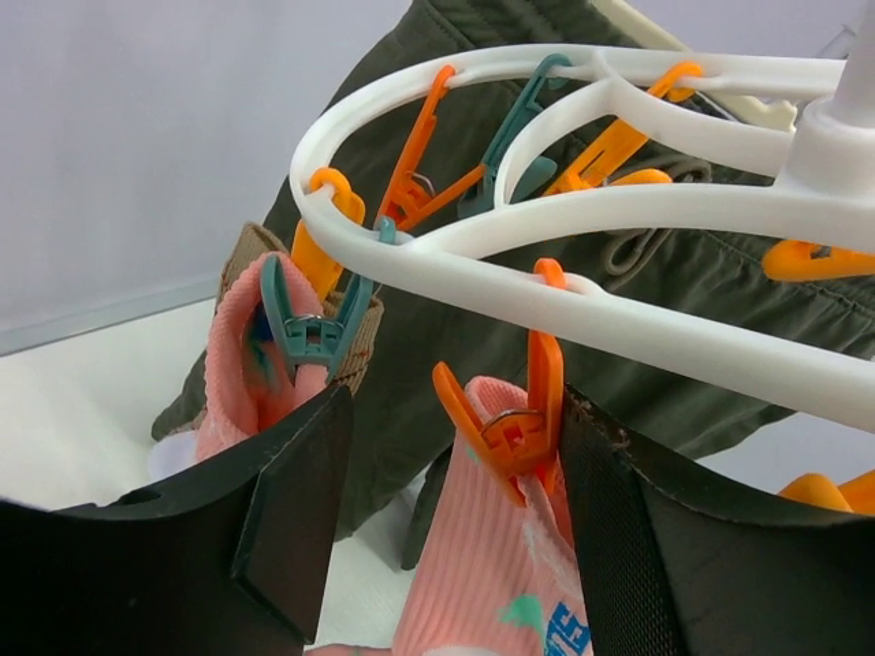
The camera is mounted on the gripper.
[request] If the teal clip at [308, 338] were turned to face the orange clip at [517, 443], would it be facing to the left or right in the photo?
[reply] Right.
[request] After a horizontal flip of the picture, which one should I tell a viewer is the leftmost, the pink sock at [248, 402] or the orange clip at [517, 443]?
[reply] The orange clip.
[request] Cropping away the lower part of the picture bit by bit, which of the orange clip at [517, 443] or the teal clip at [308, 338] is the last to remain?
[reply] The teal clip.
